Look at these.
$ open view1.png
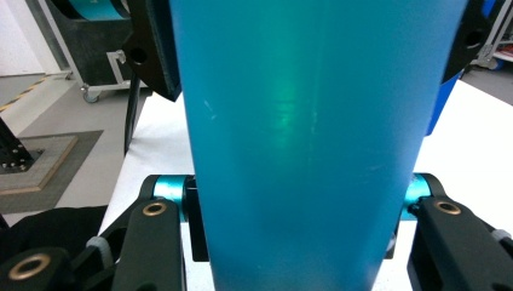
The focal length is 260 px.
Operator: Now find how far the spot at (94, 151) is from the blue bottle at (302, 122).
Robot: It's about 5.6 feet.
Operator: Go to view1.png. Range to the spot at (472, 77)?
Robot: Approximately 7.1 feet.
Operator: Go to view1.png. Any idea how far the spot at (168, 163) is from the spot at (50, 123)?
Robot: Close to 6.4 feet.
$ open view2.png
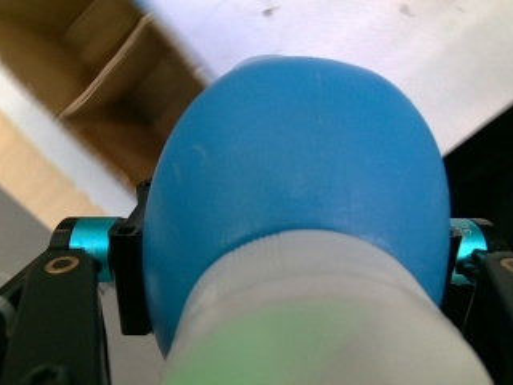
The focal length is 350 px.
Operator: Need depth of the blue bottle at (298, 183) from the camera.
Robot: Estimated at 0.3 feet.
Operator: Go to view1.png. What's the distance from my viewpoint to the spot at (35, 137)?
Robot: Its depth is about 5.2 feet.
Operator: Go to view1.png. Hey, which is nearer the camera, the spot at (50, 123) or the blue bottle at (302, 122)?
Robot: Pretty sure it's the blue bottle at (302, 122).
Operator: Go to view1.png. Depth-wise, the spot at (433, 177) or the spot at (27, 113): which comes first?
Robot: It looks like the spot at (433, 177) is nearer.
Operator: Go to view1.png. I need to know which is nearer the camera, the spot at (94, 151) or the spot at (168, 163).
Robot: The nearer one is the spot at (168, 163).
